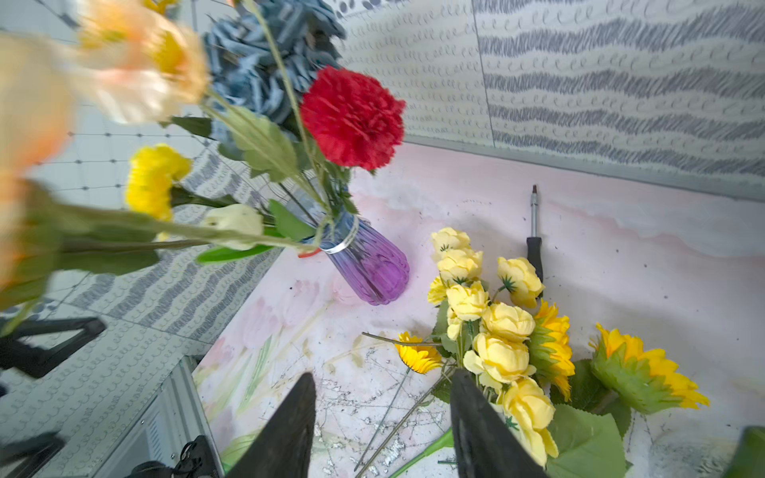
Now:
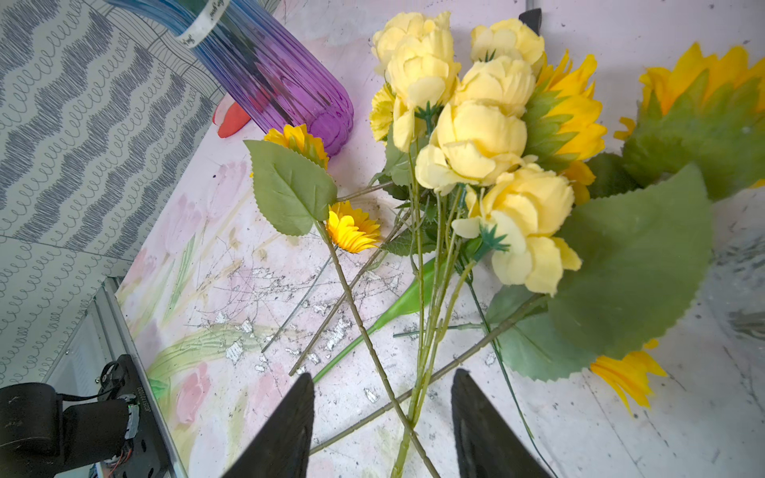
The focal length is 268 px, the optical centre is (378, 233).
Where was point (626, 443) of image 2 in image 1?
out of view
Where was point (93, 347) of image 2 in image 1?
[168, 422]
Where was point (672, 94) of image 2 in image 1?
[611, 347]
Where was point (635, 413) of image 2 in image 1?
out of view
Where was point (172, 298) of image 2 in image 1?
[248, 390]
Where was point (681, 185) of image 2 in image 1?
[608, 422]
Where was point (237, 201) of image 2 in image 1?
[310, 316]
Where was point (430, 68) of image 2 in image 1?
[476, 312]
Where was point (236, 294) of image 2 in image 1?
hidden
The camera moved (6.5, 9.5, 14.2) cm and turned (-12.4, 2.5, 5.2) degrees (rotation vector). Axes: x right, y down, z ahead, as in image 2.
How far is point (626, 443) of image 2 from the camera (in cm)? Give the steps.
Match in image 1: out of view, so can't triangulate
Depth by eye ~ 15.8 cm
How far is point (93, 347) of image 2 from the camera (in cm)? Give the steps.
Match in image 1: (168, 422)
Lens distortion: small, but non-square pixels can throw off triangulation
Depth by eye ~ 47.1 cm
